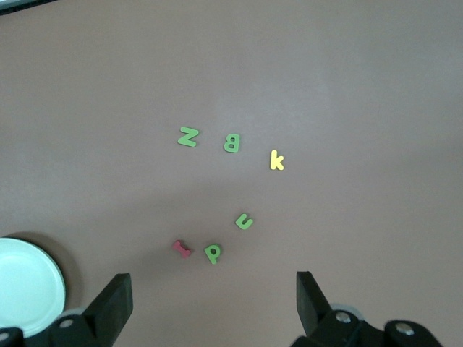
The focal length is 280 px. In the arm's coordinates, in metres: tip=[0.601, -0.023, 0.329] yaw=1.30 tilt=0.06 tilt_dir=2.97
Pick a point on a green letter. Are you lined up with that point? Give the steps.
Green letter: at (232, 144)
Spot straight below the gripper: (226, 197)
Gap right in the image ≈ 0.013 m
Gap up in the image ≈ 0.093 m
Image right, in the arm's axes = (cos(yaw), sin(yaw)) = (cos(1.30), sin(1.30)) = (0.267, 0.964)
Image up, in the arm's axes = (-sin(yaw), cos(yaw)) = (-0.964, 0.267)
Move = gap right * image right + gap up * image up = 0.013 * (0.267, 0.964) + 0.093 * (-0.964, 0.267) = (-0.086, 0.037) m
Target = tip + move = (0.601, -0.023) + (-0.086, 0.037) = (0.515, 0.014) m
Distance to move = sqrt((-0.086)^2 + 0.037^2) = 0.094 m
Lined up (within 0.02 m)? 0.094 >= 0.02, so no
